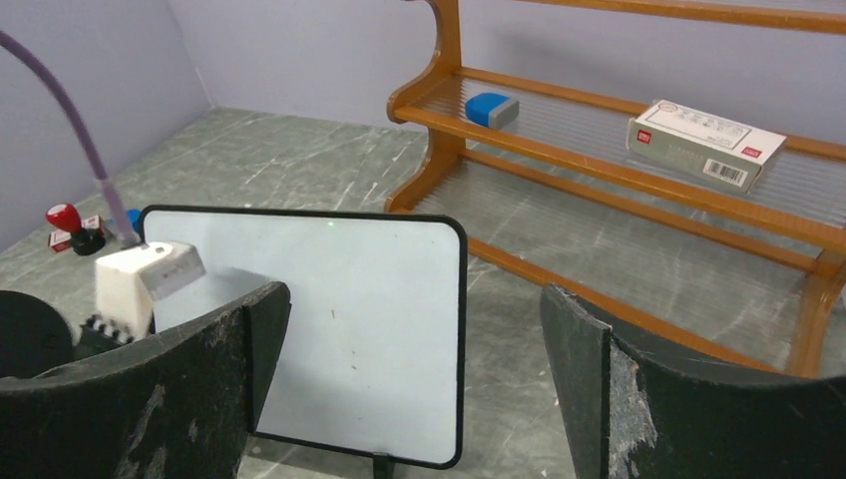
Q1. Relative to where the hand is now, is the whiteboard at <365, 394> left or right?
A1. My answer: left.

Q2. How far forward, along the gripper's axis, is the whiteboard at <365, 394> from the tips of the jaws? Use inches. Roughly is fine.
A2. Estimated 2 in.

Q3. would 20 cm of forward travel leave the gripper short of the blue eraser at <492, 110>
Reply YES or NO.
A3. YES

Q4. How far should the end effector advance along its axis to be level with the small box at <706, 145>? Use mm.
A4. About 220 mm.

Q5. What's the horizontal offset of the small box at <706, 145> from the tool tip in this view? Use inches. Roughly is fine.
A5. It comes to 10 in to the right.

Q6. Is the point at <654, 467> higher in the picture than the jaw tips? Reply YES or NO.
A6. NO.

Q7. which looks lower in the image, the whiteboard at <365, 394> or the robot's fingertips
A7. The whiteboard at <365, 394> is lower in the image.

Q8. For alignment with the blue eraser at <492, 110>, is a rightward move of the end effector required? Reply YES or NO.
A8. YES

